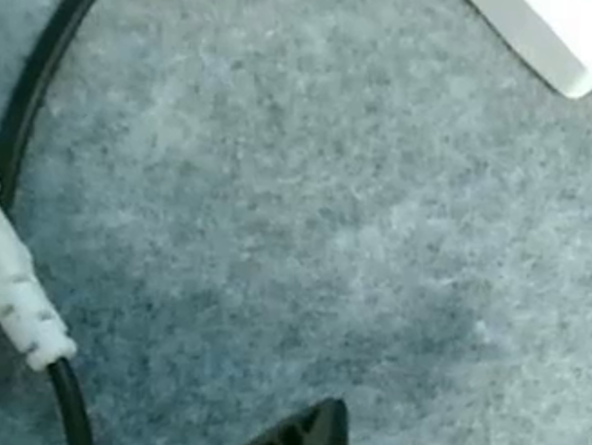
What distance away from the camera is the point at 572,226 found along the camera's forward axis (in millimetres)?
155

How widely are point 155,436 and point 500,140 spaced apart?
0.281ft

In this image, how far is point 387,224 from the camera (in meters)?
0.157

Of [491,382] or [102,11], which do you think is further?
[102,11]

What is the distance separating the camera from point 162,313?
0.507 feet

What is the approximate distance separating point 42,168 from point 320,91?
0.054 m

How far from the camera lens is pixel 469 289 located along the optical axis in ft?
0.502

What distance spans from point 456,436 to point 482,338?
0.019 metres

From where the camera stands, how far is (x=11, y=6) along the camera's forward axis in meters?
0.169

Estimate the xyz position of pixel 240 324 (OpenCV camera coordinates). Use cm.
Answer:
(-1.0, 1.9, 15.3)

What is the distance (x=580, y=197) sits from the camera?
6.17 inches

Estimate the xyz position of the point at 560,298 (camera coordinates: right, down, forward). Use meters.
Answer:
(0.050, 0.015, 0.152)

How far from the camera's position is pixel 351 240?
0.156 metres

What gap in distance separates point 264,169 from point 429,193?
32mm

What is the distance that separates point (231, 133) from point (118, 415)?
0.184 ft

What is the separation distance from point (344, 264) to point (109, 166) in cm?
4.7

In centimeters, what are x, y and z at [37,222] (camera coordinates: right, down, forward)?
(-4.7, 0.0, 15.9)

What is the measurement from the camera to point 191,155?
0.161 meters

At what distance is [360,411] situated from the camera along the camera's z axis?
0.487 feet
